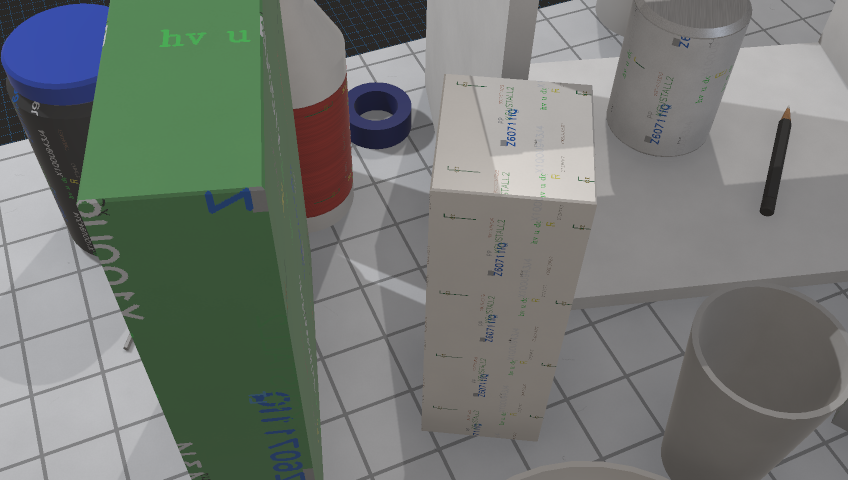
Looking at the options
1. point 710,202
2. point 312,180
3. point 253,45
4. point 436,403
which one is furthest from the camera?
point 710,202

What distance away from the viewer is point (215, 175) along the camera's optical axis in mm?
249

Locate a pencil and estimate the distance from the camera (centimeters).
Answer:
(776, 165), 61.4 centimeters

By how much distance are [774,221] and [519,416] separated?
0.782 feet

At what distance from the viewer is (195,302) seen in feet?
0.925

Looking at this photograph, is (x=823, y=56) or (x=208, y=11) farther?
(x=823, y=56)

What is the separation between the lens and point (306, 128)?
1.719 ft

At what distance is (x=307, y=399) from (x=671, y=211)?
315mm

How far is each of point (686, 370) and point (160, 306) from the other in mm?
255

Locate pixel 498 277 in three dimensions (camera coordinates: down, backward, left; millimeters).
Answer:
(16, -388, -32)

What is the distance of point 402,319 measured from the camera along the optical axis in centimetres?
55.2

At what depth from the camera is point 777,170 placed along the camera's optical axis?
610 millimetres

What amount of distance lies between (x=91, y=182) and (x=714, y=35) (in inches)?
16.39

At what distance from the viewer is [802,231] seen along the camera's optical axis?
58.7 centimetres

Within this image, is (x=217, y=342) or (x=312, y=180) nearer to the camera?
(x=217, y=342)

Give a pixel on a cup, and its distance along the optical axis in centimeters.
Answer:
(762, 367), 46.5 centimeters

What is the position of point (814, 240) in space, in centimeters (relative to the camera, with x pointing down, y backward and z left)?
(0.0, -58.2, -25.4)

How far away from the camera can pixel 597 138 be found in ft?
2.098

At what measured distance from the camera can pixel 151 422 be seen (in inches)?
19.82
